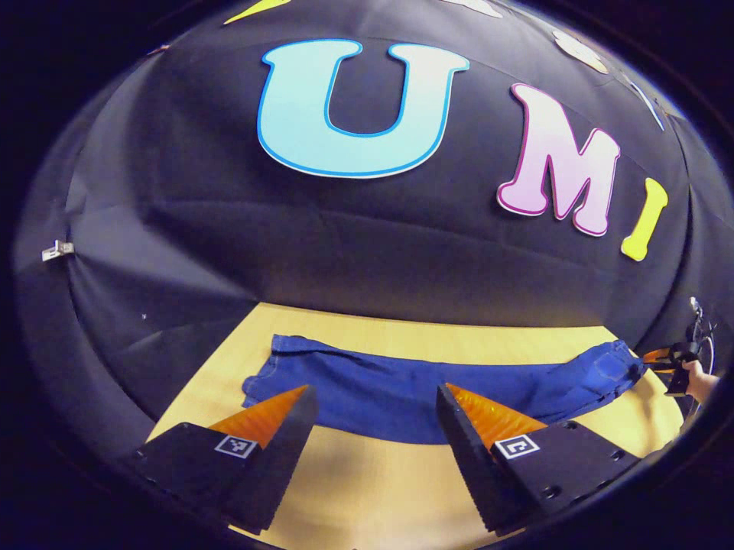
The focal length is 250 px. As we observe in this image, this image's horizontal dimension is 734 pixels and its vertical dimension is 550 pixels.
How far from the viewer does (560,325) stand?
1.646 feet

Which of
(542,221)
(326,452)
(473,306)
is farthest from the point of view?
(473,306)

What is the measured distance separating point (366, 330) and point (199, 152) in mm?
519

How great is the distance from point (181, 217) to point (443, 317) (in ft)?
2.001

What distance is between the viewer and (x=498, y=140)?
10.57 inches

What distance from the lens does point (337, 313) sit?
1.739 feet

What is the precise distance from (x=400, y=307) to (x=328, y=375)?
0.719ft

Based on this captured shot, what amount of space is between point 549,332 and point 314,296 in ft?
1.976

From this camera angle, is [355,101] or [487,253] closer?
[355,101]

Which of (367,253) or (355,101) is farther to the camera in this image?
(367,253)

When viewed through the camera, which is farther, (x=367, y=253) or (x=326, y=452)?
(x=367, y=253)

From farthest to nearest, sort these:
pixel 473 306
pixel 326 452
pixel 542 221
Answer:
pixel 473 306, pixel 542 221, pixel 326 452

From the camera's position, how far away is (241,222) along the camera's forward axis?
0.393 m

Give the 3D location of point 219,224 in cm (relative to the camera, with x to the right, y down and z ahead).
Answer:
(-27.9, -11.0, 39.5)

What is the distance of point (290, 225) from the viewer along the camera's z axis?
0.394 m

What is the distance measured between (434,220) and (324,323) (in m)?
0.322

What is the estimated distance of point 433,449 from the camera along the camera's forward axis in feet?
0.790

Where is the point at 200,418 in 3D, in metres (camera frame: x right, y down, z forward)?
(-0.257, 0.243, 0.243)

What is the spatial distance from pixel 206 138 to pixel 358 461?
1.966 feet

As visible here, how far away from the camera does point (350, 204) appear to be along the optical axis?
36.0cm

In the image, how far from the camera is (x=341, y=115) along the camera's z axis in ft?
0.885

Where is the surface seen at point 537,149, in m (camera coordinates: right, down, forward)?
(0.259, -0.225, 0.262)

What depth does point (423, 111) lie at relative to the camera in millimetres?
255
